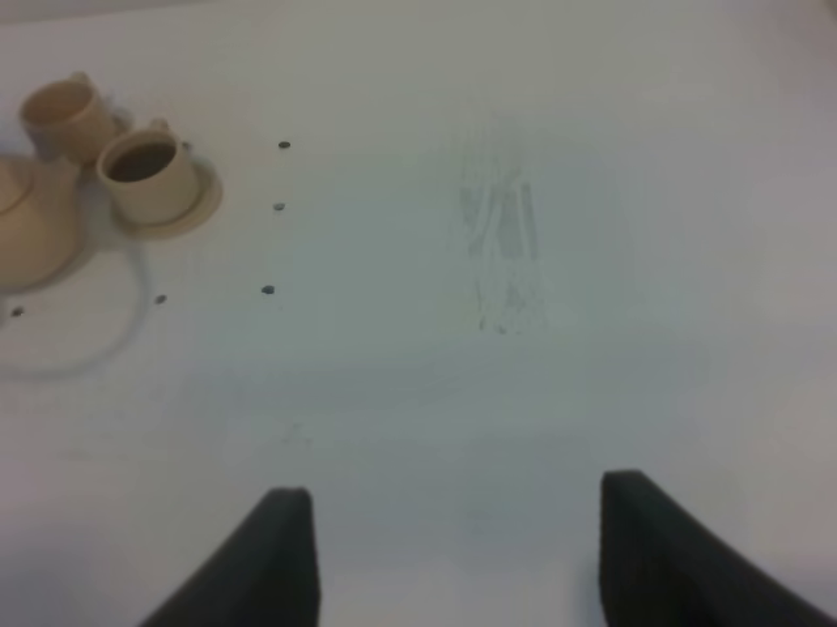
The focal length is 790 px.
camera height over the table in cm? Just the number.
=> 36.4
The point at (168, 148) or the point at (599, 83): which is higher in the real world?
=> point at (168, 148)
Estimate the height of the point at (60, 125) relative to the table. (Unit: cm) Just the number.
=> 4.4
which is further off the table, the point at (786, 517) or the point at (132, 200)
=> point at (132, 200)
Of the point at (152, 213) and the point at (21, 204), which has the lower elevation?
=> point at (152, 213)
